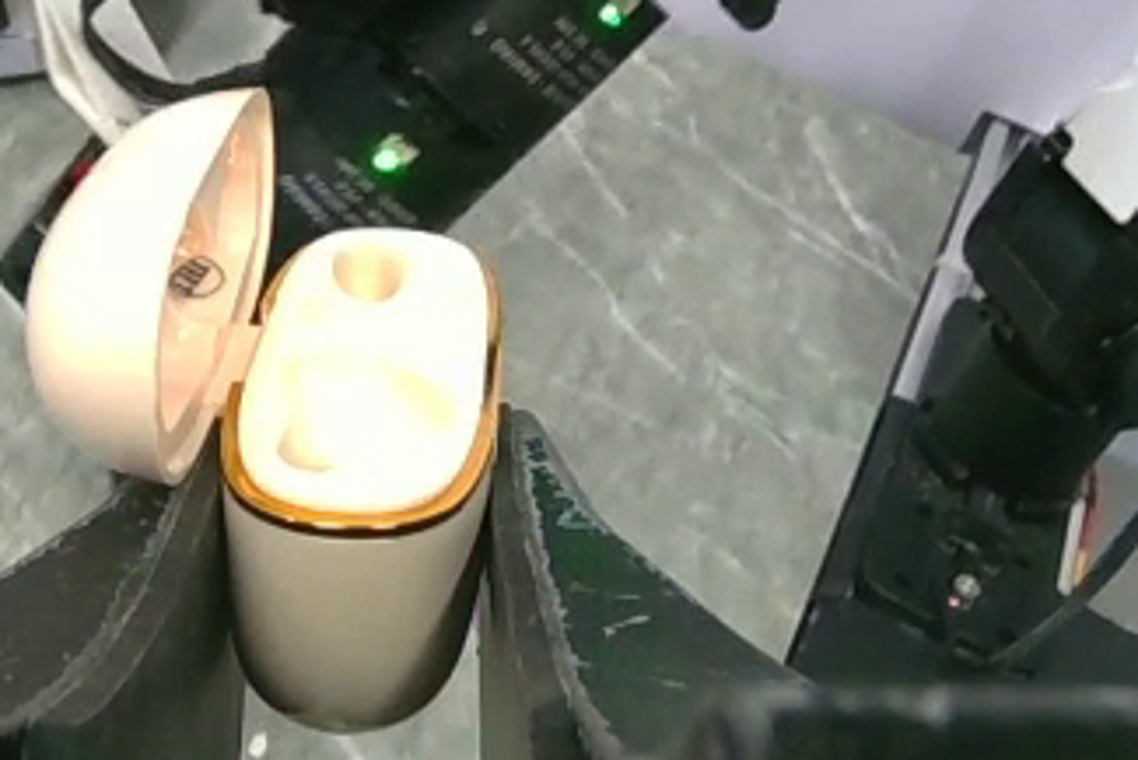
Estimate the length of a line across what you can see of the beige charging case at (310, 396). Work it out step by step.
Actual size ≈ 5.0 cm
Edges: (120, 142), (470, 610)
Apparent size = sqrt((470 - 120)^2 + (610 - 142)^2) = 584 px
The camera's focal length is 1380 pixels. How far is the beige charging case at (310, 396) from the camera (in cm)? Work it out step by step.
Depth = focal length * actual size / apparent size = 1380 * 5.0 / 584 = 11.8 cm
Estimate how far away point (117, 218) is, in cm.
11.0
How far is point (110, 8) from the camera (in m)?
0.321
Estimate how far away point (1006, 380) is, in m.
0.512
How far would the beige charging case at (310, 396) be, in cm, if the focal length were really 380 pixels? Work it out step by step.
Depth = focal length * actual size / apparent size = 380 * 5.0 / 584 = 3.3 cm
